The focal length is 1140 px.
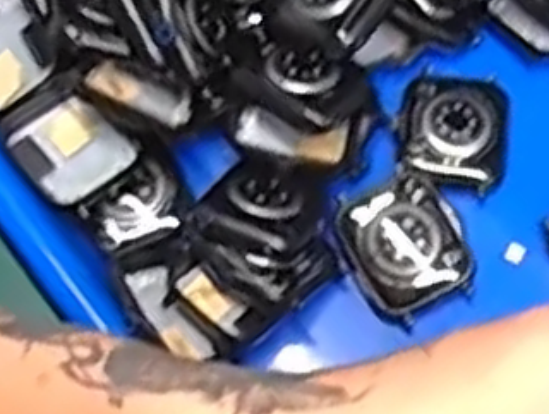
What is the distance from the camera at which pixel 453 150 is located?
0.39m

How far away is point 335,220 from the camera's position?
0.37 meters

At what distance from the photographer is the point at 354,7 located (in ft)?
1.24

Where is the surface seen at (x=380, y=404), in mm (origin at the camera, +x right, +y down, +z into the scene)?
(24, 45, 260)

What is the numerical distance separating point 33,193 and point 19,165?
11 millimetres

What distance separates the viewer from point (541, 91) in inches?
15.75

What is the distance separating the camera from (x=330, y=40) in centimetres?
38.1

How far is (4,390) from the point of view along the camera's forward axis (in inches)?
11.54

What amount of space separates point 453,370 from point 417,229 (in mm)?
109

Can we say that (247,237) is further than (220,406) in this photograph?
Yes

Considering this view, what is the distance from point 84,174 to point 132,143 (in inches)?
0.75

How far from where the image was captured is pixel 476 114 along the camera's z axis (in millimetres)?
387

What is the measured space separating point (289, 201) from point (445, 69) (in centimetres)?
7.9

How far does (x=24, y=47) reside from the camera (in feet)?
1.31

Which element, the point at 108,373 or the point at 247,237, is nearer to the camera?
the point at 108,373

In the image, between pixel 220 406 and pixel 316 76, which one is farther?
pixel 316 76

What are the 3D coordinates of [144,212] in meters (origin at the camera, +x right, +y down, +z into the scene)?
(-0.043, 0.002, 0.383)

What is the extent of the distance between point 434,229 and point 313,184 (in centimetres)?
4.3

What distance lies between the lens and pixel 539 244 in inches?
14.82

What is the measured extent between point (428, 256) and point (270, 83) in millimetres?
78

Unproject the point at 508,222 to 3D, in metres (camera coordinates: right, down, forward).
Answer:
(0.079, 0.005, 0.381)
